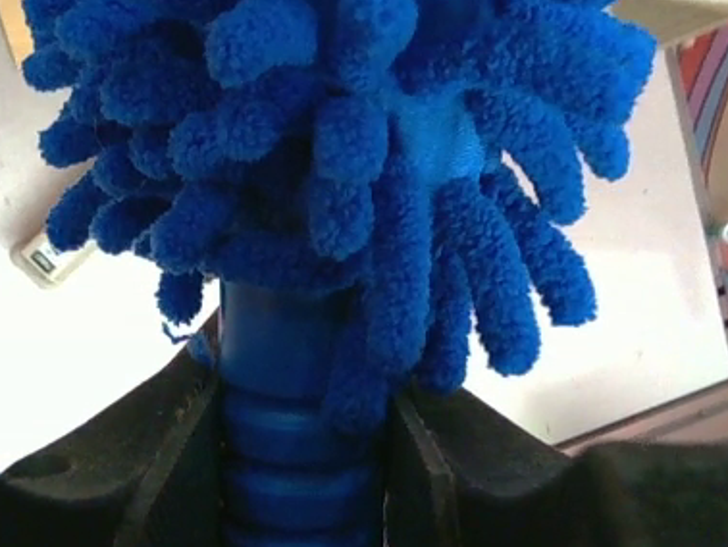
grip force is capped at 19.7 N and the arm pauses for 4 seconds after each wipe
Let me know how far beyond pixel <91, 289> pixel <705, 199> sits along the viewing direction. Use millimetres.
271 millimetres

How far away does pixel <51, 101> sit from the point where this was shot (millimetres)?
428 millimetres

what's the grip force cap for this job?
19.7 N

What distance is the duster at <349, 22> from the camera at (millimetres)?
84 millimetres

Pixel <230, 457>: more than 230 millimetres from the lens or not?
nope

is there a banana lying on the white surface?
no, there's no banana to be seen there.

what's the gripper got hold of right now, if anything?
the handle of a blue duster

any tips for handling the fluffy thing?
keep your grip on the firm ridged part so the soft strands don't get snagged or pinched.

